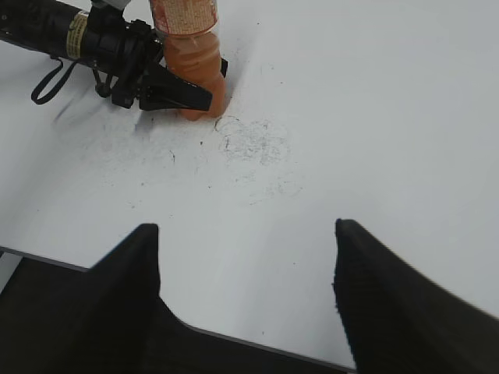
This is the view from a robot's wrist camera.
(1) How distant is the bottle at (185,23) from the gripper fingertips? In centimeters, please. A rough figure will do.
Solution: 26 centimetres
